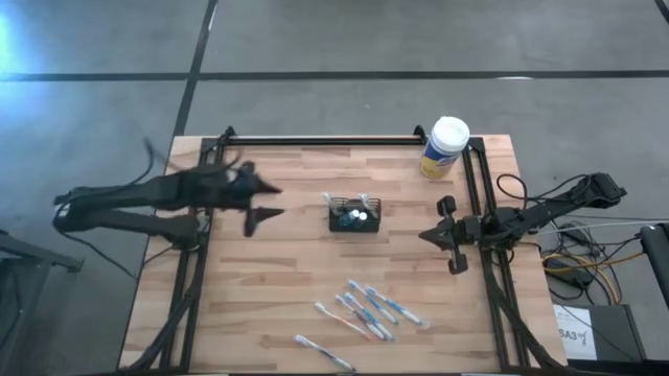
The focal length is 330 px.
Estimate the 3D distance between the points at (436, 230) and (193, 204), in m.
0.570
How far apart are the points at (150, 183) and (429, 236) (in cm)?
64.5
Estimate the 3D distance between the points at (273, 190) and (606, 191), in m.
0.825
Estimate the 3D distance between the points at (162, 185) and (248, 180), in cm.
17.8
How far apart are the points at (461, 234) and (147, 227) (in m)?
0.789
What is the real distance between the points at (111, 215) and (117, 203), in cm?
14.2
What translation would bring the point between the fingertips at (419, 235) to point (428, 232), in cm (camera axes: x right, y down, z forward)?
2.0, -0.8, -0.3
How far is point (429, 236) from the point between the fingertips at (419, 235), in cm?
2.2
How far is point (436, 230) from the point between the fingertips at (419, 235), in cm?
4.3
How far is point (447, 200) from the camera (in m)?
0.830
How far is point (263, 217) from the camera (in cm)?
79.9
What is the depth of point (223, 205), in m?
0.755
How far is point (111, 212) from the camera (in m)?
0.808
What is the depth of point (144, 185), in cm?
71.2
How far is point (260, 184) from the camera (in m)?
0.815
